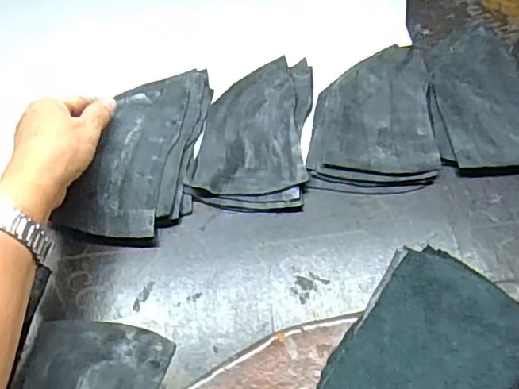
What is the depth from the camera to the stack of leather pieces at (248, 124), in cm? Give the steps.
Opposite edges: (282, 56), (282, 209)
Real size across the line of sight ≈ 13.9 cm
Size in the image = 209 - 56 = 153 px
Focal length ≈ 550 px
Depth = focal length · real size / size in the image = 550 · 13.9 / 153 = 50.0 cm
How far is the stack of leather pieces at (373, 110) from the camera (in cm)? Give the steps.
Opposite edges: (387, 47), (387, 192)
Real size across the line of sight ≈ 13.1 cm
Size in the image = 192 - 47 = 145 px
Depth = focal length · real size / size in the image = 550 · 13.1 / 145 = 49.7 cm
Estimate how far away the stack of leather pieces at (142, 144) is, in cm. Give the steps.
Opposite edges: (153, 81), (111, 238)
Real size across the line of sight ≈ 14.2 cm
Size in the image = √((153 - 111)² + (238 - 81)²) = 163 px
Depth = focal length · real size / size in the image = 550 · 14.2 / 163 = 47.9 cm
